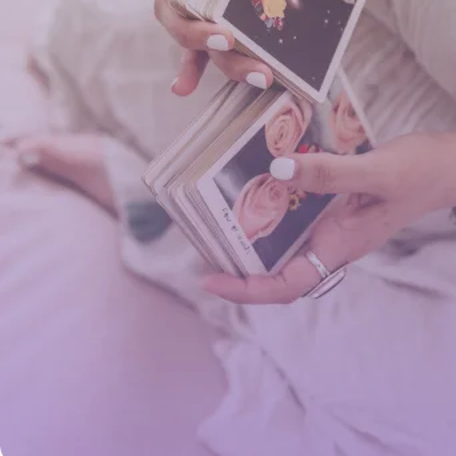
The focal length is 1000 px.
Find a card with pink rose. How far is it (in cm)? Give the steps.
Pixel: (267, 198)
Edge pixels: (232, 246), (344, 78)
Apparent size = sqrt((344 - 232)^2 + (246 - 78)^2) = 202 px
Physical size ≈ 10.6 cm
Distance = focal length * physical size / apparent size = 1000 * 10.6 / 202 = 52.5 cm
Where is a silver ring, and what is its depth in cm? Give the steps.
Pixel: (326, 276)
Edge pixels: (312, 251), (327, 292)
Apparent size = sqrt((327 - 312)^2 + (292 - 251)^2) = 44 px
Physical size ≈ 2.4 cm
Distance = focal length * physical size / apparent size = 1000 * 2.4 / 44 = 54.5 cm
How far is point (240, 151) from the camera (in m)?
0.507
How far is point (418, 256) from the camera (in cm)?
55.0
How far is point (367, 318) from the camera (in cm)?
52.8
